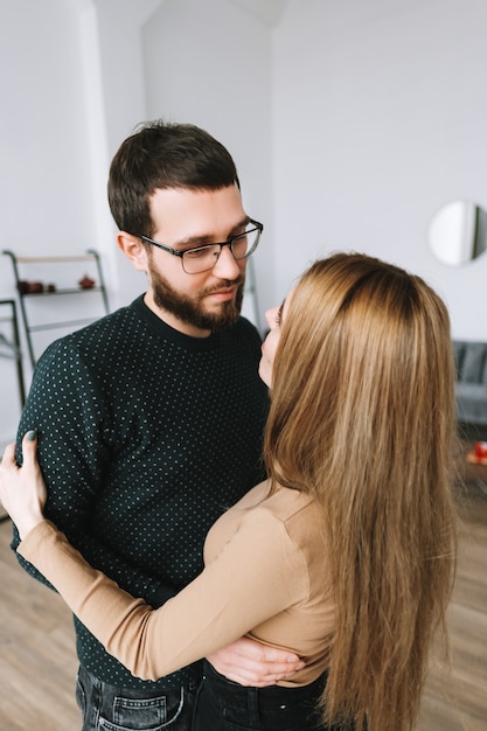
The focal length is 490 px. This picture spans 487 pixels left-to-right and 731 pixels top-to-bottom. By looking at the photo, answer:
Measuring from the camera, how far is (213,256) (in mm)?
973

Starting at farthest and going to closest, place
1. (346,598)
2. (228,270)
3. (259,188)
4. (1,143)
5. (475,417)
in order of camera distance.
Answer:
(259,188) → (475,417) → (1,143) → (228,270) → (346,598)

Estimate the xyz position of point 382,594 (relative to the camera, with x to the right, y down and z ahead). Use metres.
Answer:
(0.21, 0.35, 0.77)

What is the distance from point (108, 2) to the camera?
3.57m

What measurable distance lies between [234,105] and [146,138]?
14.9ft

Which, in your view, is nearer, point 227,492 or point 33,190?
point 227,492

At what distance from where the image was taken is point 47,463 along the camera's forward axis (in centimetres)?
82

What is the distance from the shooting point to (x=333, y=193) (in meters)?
5.12

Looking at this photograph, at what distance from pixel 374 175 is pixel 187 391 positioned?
4489 millimetres

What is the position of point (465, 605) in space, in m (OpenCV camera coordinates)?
(1.02, 1.10, 2.27)

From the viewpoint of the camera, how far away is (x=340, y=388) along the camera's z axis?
0.73 meters

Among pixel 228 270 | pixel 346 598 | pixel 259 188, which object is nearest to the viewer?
pixel 346 598

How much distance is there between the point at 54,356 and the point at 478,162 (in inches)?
177

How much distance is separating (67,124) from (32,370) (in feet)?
5.97

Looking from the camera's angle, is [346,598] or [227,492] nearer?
[346,598]

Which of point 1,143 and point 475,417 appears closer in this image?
point 1,143

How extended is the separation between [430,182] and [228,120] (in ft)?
6.72

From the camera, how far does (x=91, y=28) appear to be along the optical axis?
3.55 m

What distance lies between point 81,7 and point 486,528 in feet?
14.4

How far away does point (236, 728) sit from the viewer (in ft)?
2.72

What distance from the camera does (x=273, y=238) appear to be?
5.69 metres

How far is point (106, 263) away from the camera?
394cm

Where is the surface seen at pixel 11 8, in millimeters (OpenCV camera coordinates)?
(-1497, -2298, 3188)
